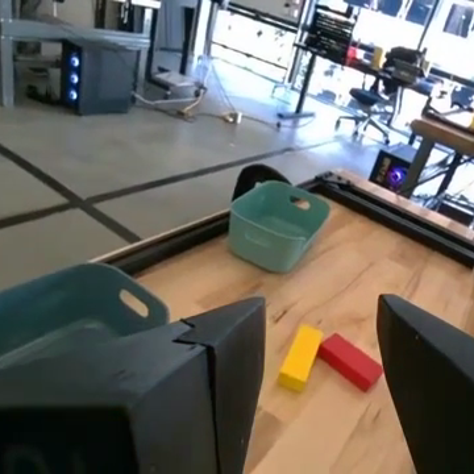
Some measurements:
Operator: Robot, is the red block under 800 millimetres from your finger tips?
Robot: Yes
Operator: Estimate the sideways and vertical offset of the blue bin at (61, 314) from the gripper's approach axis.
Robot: 195 millimetres left and 123 millimetres down
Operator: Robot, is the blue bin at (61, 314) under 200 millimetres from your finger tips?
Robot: No
